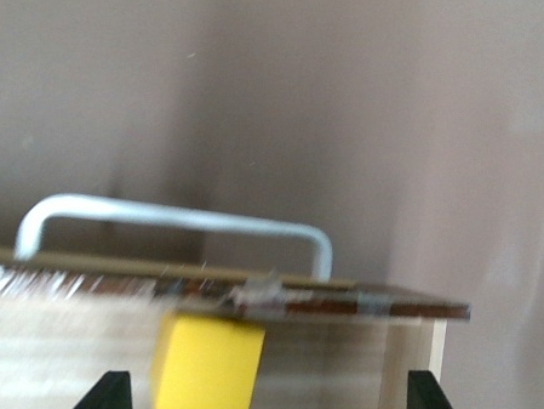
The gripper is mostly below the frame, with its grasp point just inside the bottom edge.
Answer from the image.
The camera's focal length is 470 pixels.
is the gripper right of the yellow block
Yes.
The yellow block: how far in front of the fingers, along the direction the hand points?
8.1cm.
